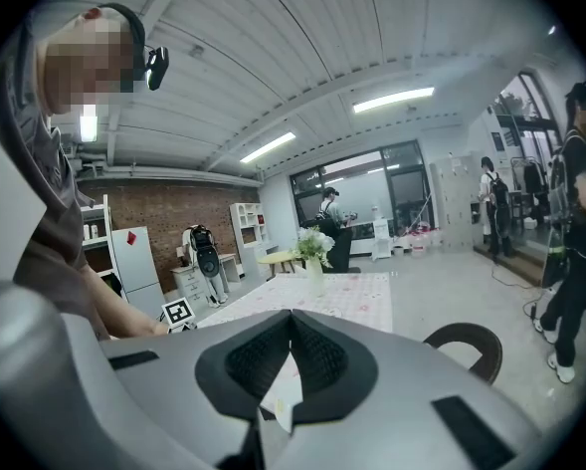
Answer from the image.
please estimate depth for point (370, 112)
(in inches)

About 85.9 in from the camera.

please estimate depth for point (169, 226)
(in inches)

About 94.3 in from the camera.

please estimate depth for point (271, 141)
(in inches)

About 90.3 in from the camera.

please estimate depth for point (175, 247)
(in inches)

About 96.7 in from the camera.

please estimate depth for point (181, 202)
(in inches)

About 103.8 in from the camera.

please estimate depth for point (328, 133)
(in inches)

About 114.2 in from the camera.

